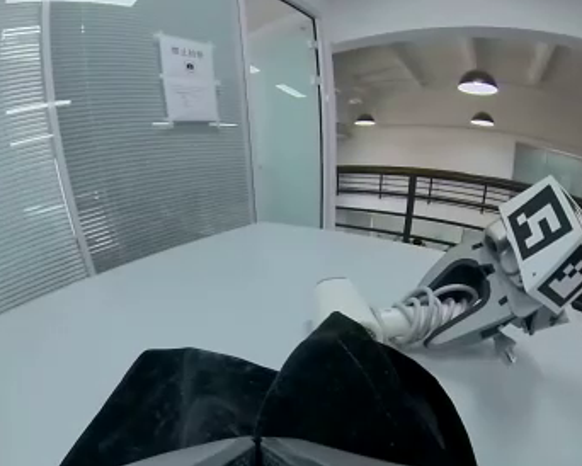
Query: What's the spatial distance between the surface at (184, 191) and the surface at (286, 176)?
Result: 100 cm
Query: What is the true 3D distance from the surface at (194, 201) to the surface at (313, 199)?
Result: 129 cm
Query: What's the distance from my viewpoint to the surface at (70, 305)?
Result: 39 cm
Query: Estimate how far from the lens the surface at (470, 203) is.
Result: 267 cm
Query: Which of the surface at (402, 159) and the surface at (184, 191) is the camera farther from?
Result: the surface at (402, 159)
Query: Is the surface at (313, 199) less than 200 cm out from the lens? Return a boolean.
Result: false
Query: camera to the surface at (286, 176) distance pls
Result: 213 cm
